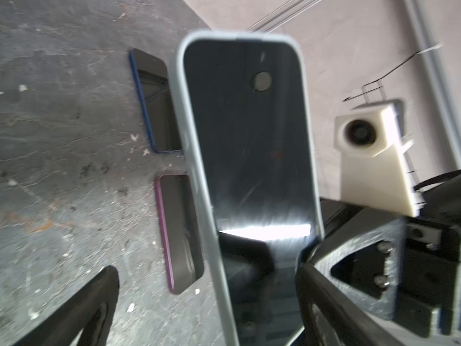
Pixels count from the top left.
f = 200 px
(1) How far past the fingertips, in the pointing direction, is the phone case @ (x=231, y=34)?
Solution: 1.3 in
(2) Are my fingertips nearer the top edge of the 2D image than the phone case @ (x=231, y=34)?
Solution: no
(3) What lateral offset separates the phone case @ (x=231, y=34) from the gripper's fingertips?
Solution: right: 0.4 in
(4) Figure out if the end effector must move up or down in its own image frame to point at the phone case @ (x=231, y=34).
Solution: up
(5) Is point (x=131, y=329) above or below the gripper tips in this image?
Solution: below
